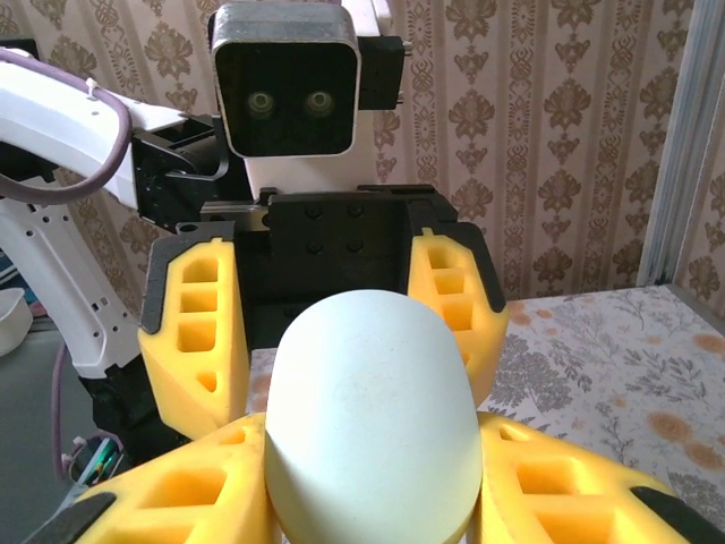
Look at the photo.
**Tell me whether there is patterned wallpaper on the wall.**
Yes, the wall has patterned wallpaper.

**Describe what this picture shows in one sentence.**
A pale, rounded object is held between yellow gripper fingers in the foreground, with another robot arm with yellow fingers facing the camera in front of a patterned wall and a floral-covered surface.

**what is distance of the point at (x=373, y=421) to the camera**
7.8 centimeters

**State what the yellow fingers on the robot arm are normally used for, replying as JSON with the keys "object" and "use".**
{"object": "yellow gripper fingers", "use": "grasping and holding objects"}

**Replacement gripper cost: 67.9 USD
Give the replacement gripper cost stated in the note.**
67.9 USD

